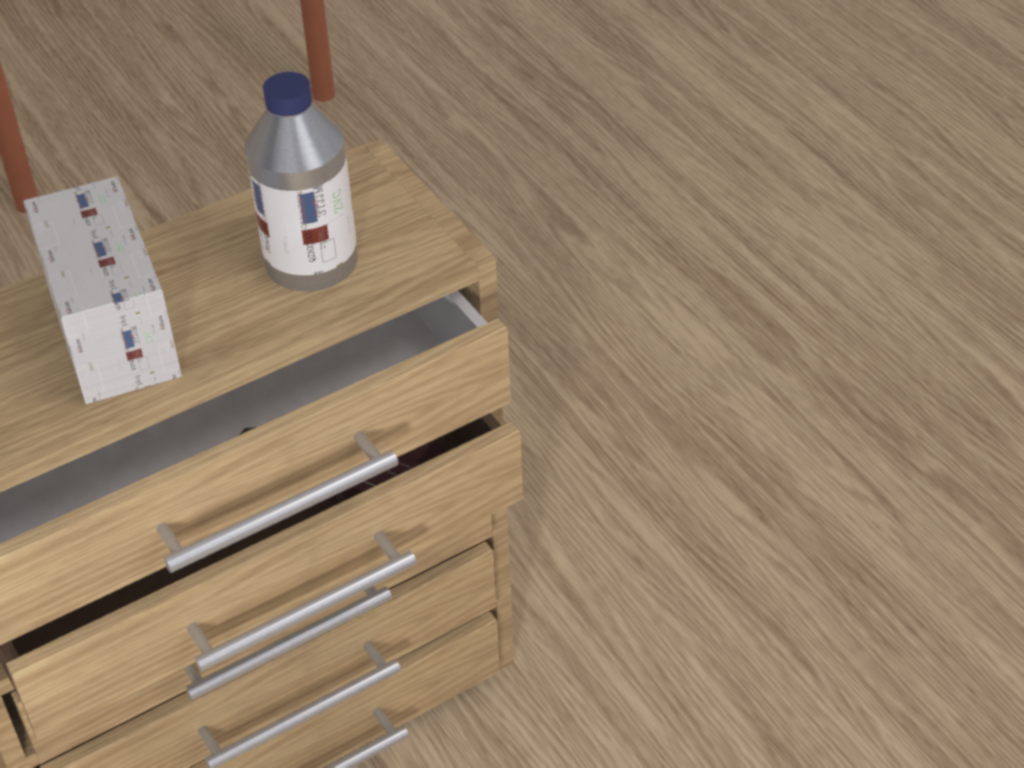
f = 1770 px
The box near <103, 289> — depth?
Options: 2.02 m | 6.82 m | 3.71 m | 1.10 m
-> 1.10 m
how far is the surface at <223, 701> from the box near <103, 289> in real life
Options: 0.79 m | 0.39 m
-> 0.39 m
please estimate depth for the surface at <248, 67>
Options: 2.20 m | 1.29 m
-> 2.20 m
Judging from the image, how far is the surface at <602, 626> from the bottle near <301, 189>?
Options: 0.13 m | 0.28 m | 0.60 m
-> 0.60 m
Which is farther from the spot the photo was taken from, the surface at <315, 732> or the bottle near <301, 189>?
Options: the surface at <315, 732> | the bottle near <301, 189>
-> the surface at <315, 732>
